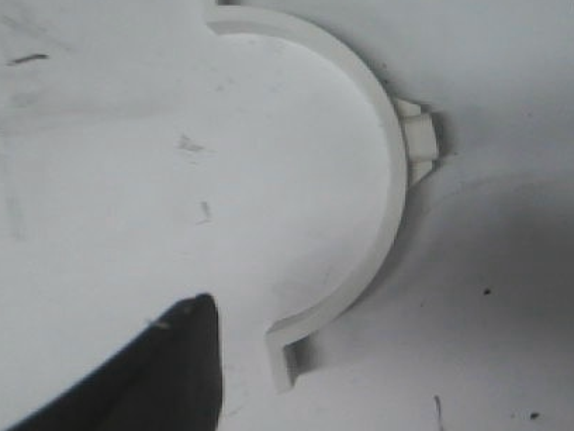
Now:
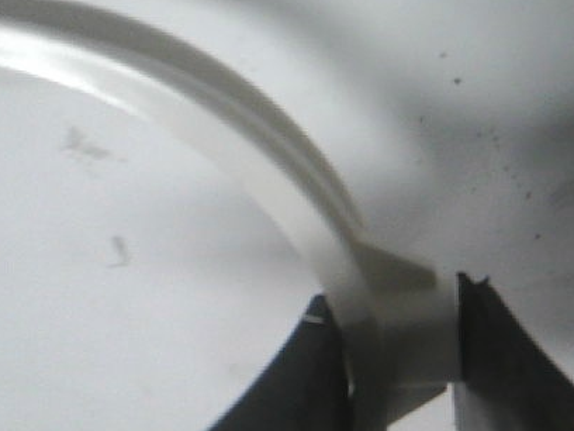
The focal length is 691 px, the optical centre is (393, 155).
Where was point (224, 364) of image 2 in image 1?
[276, 283]
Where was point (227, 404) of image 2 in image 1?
[279, 315]
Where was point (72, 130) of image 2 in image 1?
[182, 136]
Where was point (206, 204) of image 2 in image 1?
[260, 172]
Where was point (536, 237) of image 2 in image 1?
[454, 164]
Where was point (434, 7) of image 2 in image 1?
[376, 42]
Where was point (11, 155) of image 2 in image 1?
[144, 157]
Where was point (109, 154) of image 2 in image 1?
[203, 148]
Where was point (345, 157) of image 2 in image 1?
[339, 130]
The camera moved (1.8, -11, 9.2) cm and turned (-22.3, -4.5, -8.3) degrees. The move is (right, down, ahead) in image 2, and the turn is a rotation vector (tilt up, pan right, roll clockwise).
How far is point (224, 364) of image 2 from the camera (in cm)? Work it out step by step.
In image 1: (276, 283)
Lens distortion: small
Corrected for the turn = (276, 283) rotated by (22.3, 4.5, 8.3) degrees = (333, -3)
Shift in y = -3 − 364 = -367 px
Pixels from centre = -3 − 155 = -158 px
Depth = (focal length × move down − pixels from centre × move ahead) / shift = (691 × (-11) − (-158) × 9.2) / (-367) = (-7601 − (-1453.6)) / (-367) = -6147.4 / (-367) = 16.8 cm
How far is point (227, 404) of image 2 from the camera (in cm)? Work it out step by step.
In image 1: (279, 315)
Lens distortion: small
Corrected for the turn = (279, 315) rotated by (22.3, 4.5, 8.3) degrees = (333, 29)
Shift in y = 29 − 404 = -375 px
Pixels from centre = 29 − 155 = -126 px
Depth = (focal length × move down − pixels from centre × move ahead) / shift = (691 × (-11) − (-126) × 9.2) / (-375) = (-7601 − (-1159.2)) / (-375) = -6441.8 / (-375) = 17.2 cm
